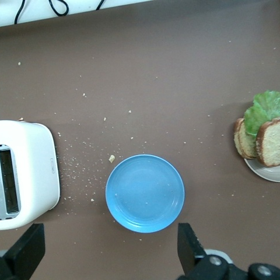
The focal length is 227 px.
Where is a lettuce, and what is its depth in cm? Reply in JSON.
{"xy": [266, 108], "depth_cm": 51.7}
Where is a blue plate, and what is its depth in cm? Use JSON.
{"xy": [145, 192], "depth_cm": 58.4}
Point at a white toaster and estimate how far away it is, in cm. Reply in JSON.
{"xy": [13, 174], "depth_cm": 46.3}
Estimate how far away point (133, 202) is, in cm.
58.7
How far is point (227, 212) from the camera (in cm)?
57.6
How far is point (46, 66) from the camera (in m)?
0.604
